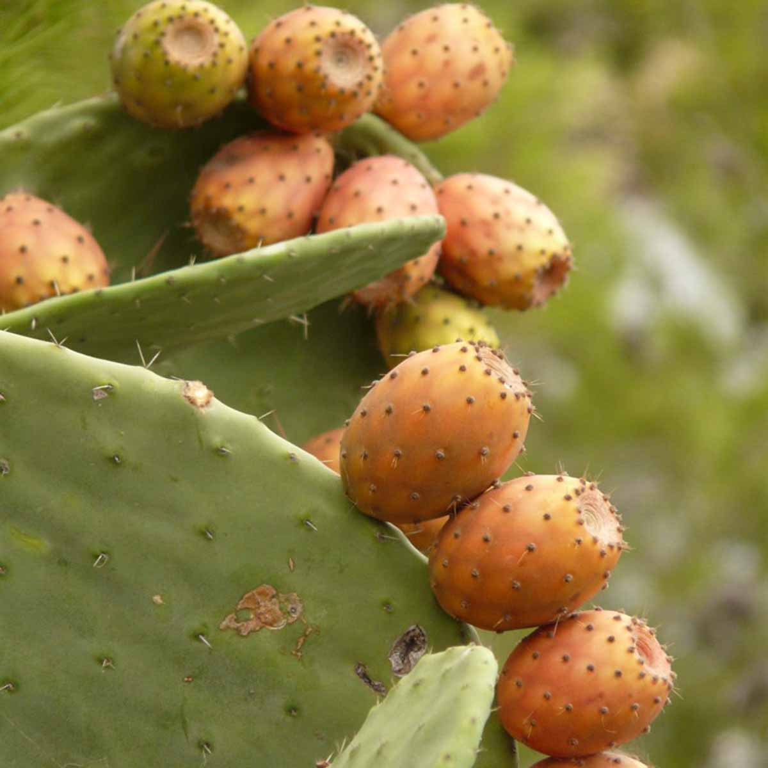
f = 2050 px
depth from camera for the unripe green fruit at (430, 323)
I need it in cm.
92 centimetres
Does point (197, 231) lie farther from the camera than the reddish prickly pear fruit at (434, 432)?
yes
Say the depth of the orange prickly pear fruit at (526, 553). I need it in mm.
737 millimetres
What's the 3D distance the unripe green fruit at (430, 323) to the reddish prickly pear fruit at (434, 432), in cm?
19 centimetres
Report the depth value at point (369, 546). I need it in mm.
766 millimetres
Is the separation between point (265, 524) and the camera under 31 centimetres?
no
